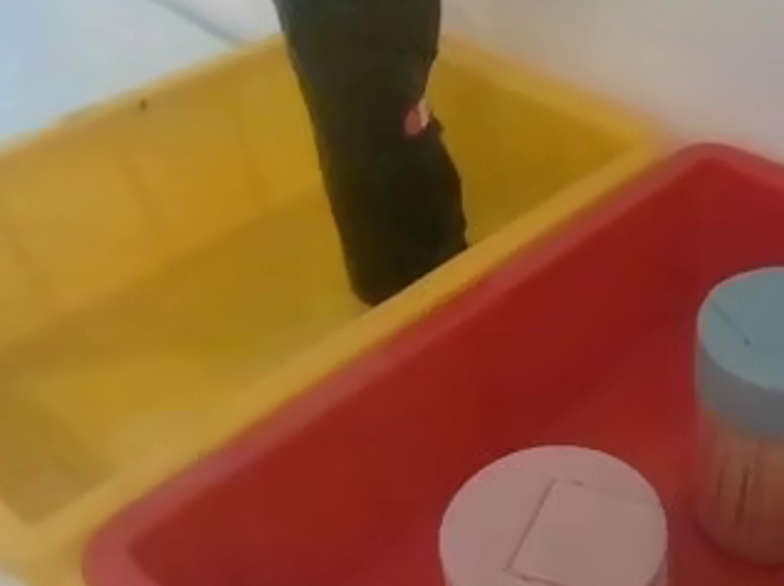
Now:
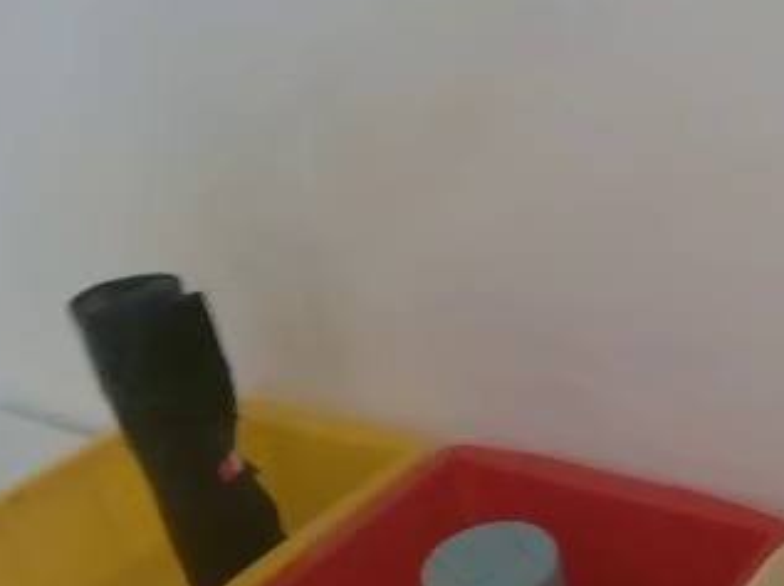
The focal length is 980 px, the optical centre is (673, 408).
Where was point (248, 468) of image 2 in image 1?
[433, 123]
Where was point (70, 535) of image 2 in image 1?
[205, 163]
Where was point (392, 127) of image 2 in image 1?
out of view
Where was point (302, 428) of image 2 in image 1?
[503, 82]
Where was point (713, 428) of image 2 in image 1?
out of view
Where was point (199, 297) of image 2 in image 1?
out of view
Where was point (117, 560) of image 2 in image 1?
[256, 203]
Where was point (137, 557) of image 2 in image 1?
[278, 204]
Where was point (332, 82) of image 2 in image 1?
out of view
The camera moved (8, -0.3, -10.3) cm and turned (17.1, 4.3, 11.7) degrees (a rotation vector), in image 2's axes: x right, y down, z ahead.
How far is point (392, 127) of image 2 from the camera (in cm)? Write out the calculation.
Same point in image 1: out of view, so can't triangulate
Depth by eye ≈ 41.5 cm
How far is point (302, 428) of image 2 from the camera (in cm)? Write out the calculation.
Same point in image 1: (503, 82)
Lens distortion: small
Corrected for the turn = (503, 82) rotated by (-17.1, -4.3, -11.7) degrees = (404, 428)
Disparity in x = 404 − 302 = 102 px
Pixels from centre = 404 − 673 = -269 px
Depth = (focal length × move right − pixels from centre × move ahead) ÷ disparity = (980 × 8 − (-269) × (-10.3)) ÷ 102 = (7840 − 2770.7) ÷ 102 = 5069.3 ÷ 102 = 49.7 cm
